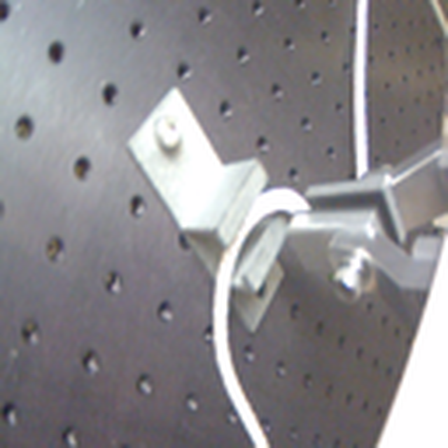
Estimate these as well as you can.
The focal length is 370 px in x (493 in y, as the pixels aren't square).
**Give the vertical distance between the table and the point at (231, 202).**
Its height is 28 mm.

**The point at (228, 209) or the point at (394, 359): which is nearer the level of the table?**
The point at (394, 359) is lower.

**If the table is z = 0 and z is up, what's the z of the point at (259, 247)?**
Its height is 27 mm.

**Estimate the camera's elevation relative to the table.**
The camera is at 137 mm.

